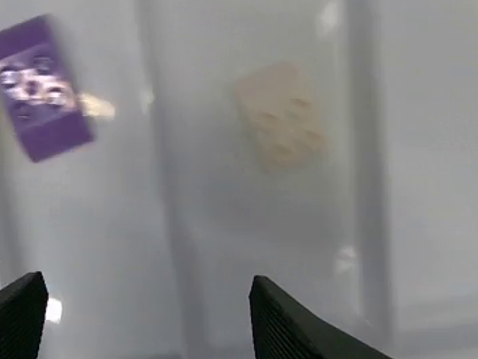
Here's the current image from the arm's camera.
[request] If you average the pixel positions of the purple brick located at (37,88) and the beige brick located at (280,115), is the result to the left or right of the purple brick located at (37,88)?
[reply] right
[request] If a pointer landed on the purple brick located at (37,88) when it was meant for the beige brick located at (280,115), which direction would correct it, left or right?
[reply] right
